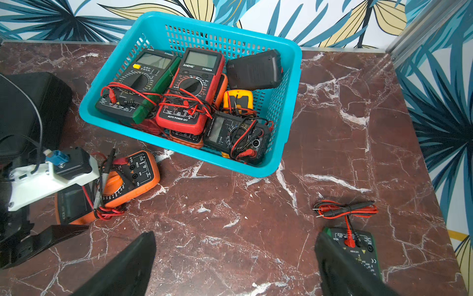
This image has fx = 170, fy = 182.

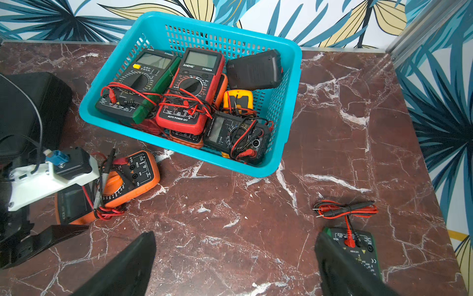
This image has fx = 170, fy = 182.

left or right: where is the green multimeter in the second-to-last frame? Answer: Left
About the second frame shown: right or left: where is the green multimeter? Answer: Left
